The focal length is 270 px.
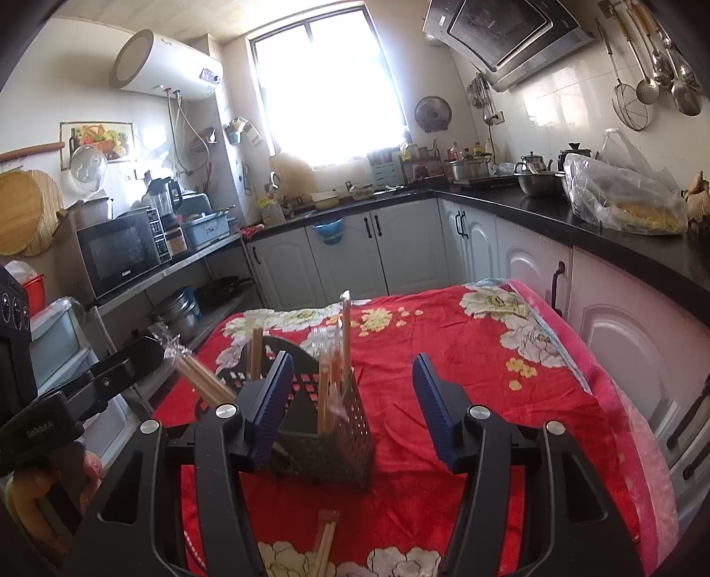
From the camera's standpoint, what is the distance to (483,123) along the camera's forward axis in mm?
1521

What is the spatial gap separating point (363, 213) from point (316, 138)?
96.2 centimetres

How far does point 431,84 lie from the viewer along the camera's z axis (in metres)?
1.624

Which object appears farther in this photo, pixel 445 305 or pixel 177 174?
pixel 177 174

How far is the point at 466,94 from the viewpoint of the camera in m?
1.589

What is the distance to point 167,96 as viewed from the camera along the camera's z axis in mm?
1219

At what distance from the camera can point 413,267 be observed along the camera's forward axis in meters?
1.669

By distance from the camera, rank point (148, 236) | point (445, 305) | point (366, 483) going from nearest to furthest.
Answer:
point (366, 483), point (445, 305), point (148, 236)

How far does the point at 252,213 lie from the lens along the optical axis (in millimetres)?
2011

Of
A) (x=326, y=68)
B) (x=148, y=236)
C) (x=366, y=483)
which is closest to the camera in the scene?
(x=366, y=483)

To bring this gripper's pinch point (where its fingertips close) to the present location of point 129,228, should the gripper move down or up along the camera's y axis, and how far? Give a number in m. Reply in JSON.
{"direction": "up", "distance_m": 0.292}

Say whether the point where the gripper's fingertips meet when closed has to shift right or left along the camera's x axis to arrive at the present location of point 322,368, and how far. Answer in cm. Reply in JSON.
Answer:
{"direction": "left", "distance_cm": 2.0}

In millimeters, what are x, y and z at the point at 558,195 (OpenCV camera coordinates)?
(566, -264, 559)

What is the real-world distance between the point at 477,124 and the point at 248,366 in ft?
7.176

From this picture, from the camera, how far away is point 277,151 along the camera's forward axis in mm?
2028

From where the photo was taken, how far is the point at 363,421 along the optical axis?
25.7cm

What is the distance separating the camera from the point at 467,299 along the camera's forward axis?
0.517 m

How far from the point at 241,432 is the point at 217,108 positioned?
2331 millimetres

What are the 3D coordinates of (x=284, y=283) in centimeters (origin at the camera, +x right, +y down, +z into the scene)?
(-46.1, -5.6, 178.4)

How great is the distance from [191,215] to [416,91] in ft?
6.160

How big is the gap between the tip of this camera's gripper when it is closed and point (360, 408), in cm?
14.7

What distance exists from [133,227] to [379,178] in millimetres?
1690

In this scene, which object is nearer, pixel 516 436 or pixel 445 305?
pixel 516 436

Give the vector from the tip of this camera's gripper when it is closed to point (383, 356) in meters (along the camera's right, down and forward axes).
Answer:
(0.049, 0.070, 0.307)

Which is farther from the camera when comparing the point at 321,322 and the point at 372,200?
the point at 372,200

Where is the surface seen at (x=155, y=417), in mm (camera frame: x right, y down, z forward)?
(-390, 248, 390)

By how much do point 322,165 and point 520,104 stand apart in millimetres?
1545
